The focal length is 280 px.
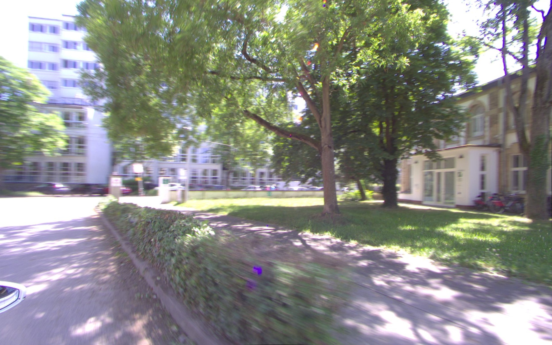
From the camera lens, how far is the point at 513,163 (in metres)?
16.7

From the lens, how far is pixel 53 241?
23.7 ft

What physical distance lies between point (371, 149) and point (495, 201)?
24.3 feet

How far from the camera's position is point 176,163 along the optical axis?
50231 mm

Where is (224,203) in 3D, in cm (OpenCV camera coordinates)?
(-330, 155, 1789)

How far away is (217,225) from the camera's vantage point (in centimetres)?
855

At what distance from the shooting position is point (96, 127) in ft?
137

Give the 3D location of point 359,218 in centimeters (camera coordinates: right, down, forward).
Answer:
(286, 136, 969)

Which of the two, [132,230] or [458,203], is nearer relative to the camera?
[132,230]

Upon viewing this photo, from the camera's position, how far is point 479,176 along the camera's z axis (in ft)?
55.9

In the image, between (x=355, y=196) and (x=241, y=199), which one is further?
(x=355, y=196)

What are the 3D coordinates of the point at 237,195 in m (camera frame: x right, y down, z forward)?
(-3.18, 1.42, 23.13)

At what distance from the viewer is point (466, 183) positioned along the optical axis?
56.5ft

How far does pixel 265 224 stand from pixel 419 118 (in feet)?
30.2

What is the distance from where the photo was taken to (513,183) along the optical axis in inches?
658

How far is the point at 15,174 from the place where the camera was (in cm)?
3745

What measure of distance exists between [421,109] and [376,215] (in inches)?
253

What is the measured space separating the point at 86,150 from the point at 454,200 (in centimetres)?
4426

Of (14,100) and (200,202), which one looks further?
(14,100)

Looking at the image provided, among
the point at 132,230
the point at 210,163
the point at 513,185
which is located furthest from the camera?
the point at 210,163

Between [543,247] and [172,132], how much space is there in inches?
572

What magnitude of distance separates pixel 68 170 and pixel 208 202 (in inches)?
1280

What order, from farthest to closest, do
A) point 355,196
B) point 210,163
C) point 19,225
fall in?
point 210,163 > point 355,196 > point 19,225
